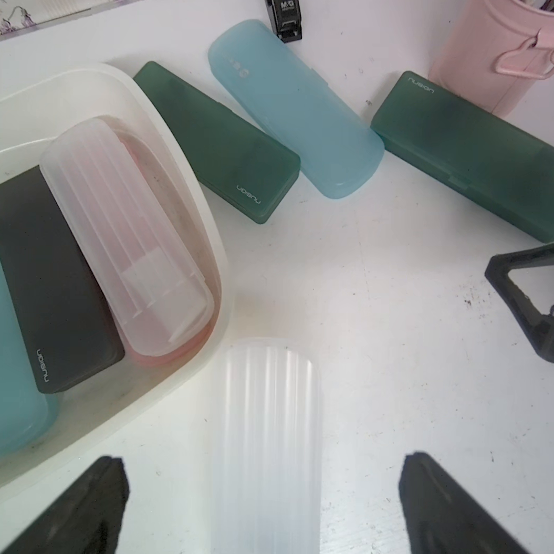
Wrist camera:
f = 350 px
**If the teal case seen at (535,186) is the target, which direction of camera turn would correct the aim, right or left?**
right

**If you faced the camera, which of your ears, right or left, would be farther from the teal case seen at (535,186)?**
right

